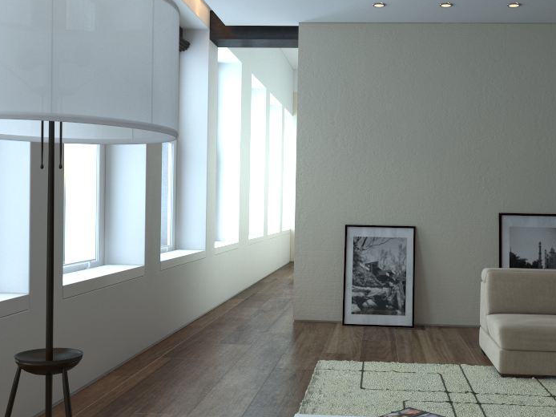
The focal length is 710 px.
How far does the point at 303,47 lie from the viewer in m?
7.15

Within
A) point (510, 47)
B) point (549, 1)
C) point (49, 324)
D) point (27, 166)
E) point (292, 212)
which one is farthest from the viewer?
point (292, 212)

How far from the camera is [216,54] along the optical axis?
7.91 m

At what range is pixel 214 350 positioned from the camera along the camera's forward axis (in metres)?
5.68

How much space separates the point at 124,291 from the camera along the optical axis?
5206 mm

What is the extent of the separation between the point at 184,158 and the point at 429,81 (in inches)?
105

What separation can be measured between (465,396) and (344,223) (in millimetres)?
3033

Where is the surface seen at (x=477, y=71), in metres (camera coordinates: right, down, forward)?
(1.97, -1.34, 6.90)

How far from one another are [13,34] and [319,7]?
5192 mm

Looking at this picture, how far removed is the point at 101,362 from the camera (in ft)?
15.7

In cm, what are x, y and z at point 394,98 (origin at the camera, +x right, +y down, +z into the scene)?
(116, -109, 702)

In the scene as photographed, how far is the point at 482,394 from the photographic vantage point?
432 cm

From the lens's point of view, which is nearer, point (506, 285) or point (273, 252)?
point (506, 285)

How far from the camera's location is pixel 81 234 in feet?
17.3

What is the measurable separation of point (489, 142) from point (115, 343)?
4.03 meters

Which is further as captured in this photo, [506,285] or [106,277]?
[506,285]

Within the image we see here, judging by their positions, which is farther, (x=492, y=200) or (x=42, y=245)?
(x=492, y=200)

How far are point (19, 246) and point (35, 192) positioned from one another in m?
0.30

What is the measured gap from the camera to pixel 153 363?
521 cm

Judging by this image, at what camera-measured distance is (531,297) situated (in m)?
5.23

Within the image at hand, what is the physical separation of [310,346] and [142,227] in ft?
5.51

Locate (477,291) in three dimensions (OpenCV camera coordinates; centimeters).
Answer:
(198, 82, 691)

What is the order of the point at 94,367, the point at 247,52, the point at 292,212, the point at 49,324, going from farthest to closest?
the point at 292,212, the point at 247,52, the point at 94,367, the point at 49,324
